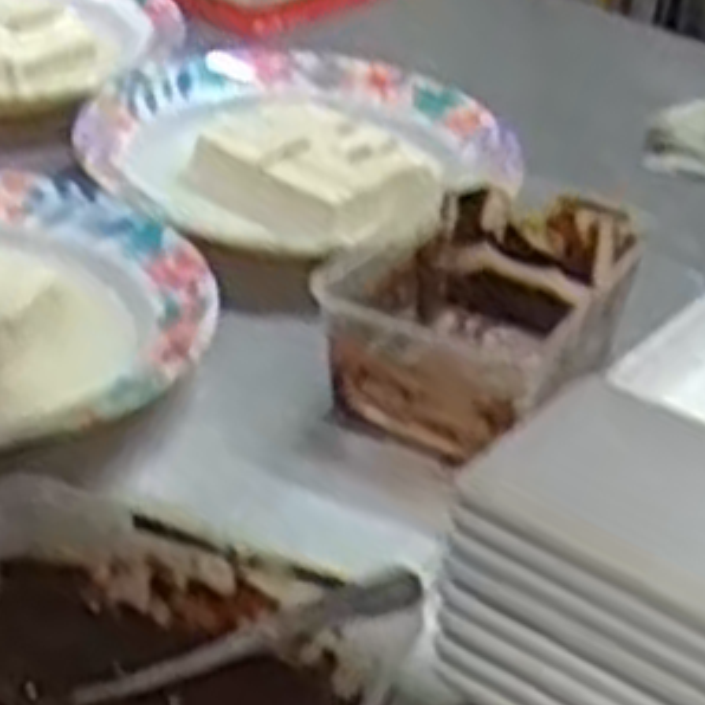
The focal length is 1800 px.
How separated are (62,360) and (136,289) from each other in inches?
2.13

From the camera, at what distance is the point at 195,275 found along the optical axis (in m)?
0.900

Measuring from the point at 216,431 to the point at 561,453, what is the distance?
22.5 cm

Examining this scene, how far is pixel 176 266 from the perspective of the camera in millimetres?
914

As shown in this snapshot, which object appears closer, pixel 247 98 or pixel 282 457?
pixel 282 457

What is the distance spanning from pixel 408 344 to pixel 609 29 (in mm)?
656

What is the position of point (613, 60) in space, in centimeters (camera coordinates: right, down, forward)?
(20.1, -22.5, 137.0)

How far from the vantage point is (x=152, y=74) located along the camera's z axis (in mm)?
1111

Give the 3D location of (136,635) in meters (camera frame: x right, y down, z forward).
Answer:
(-0.079, 0.104, 0.669)

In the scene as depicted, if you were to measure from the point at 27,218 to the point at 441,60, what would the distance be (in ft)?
1.774

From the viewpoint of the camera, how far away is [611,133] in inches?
53.23

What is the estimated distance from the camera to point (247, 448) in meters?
0.824

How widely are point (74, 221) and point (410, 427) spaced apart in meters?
0.237

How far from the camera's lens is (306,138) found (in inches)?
41.82

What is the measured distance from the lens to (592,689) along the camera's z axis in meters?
0.631

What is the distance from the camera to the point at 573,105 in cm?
139.0

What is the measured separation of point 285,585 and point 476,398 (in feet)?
0.635

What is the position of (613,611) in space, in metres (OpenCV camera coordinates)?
(0.089, 0.088, 0.608)

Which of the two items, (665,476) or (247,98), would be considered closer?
(665,476)

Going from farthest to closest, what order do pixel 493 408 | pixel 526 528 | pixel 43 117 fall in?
pixel 43 117 > pixel 493 408 > pixel 526 528

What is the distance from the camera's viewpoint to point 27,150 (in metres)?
1.065

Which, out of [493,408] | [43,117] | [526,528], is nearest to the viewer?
[526,528]

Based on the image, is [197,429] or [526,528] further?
[197,429]
